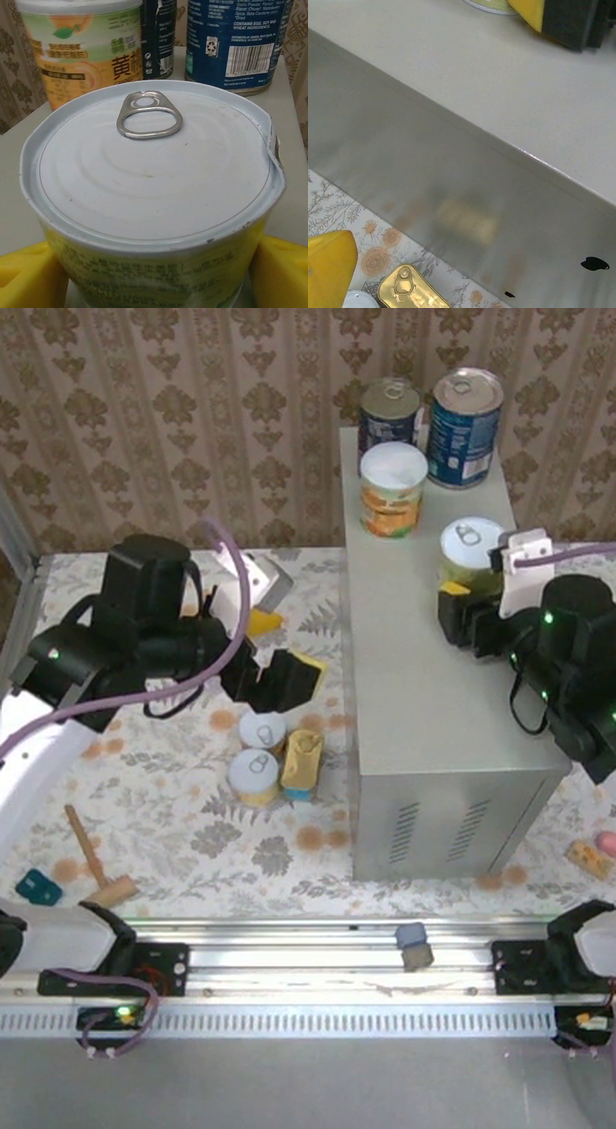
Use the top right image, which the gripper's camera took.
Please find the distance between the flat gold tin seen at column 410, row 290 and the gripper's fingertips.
about 319 mm
